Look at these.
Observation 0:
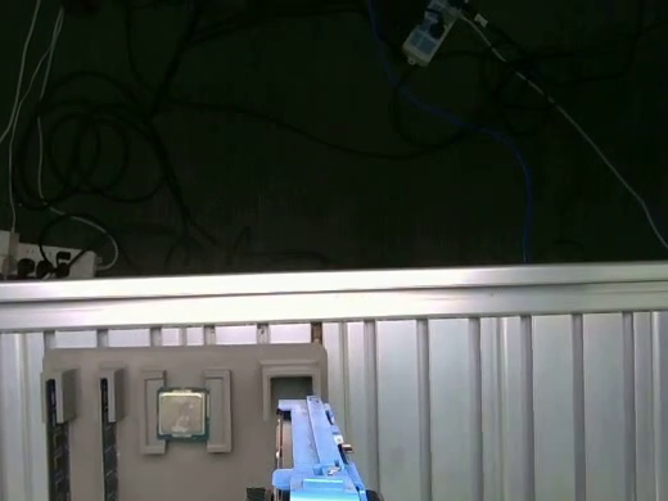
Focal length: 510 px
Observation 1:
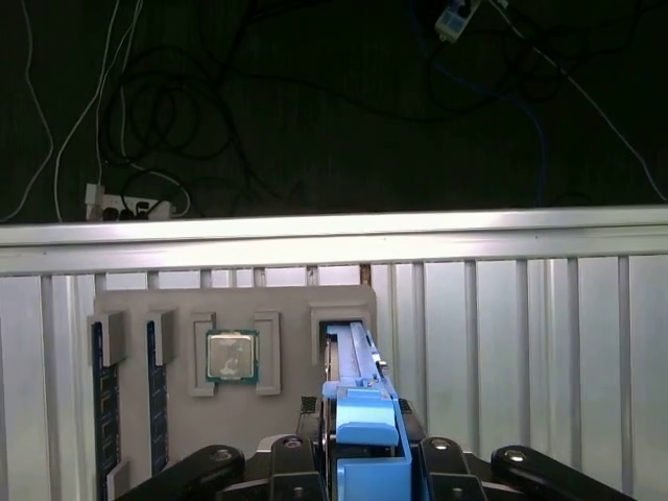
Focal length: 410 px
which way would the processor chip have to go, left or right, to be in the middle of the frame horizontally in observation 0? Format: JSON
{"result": "right"}
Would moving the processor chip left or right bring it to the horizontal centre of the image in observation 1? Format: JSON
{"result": "right"}
